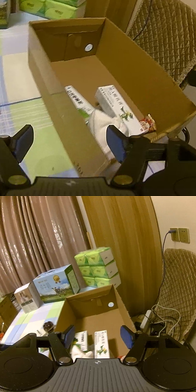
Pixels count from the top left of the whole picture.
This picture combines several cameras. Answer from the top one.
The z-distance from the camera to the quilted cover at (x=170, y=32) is 74 cm.
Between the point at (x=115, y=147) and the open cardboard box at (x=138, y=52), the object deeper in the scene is the open cardboard box at (x=138, y=52).
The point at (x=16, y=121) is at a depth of 33 cm.
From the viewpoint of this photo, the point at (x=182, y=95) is 32 cm away.
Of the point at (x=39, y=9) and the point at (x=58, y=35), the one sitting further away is the point at (x=39, y=9).
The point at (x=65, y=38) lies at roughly 43 cm from the camera.
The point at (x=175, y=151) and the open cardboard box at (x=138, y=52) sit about 33 cm from each other.
